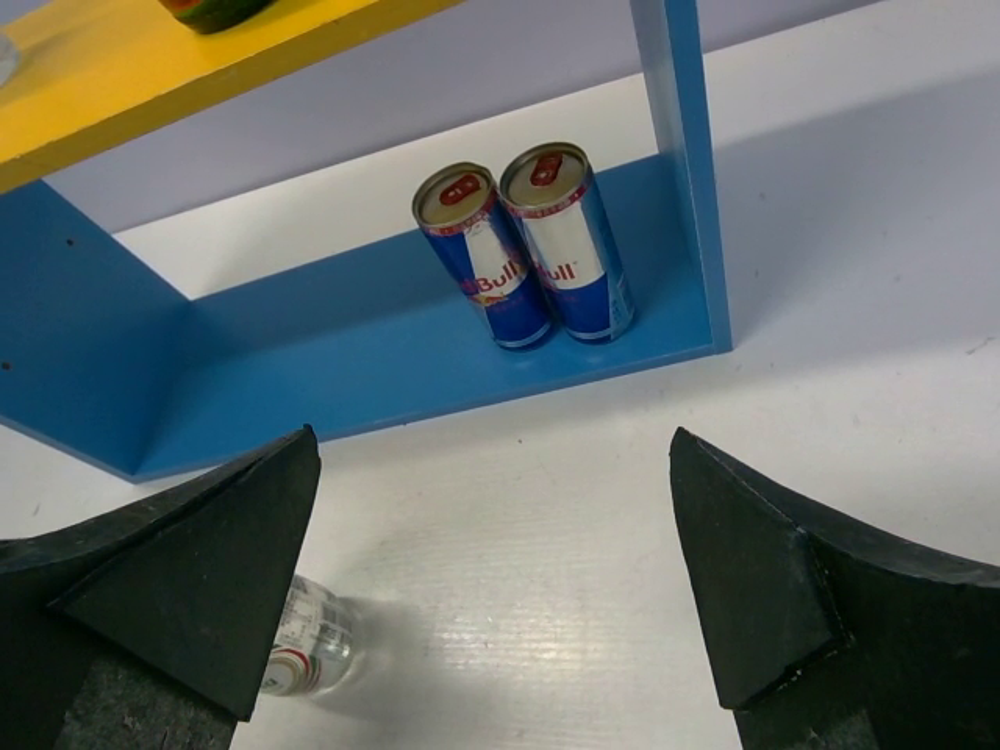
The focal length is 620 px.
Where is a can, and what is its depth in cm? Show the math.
Location: (550, 194)
Edges: (534, 259), (609, 229)
Size in pixels = √((609 - 534)² + (259 - 229)²) = 81 px
Physical size ≈ 4.7 cm
Distance from the camera = focal length · physical size / size in pixels = 620 · 4.7 / 81 = 36.0 cm
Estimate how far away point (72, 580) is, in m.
0.069
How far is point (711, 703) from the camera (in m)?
0.308
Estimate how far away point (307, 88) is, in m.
0.635
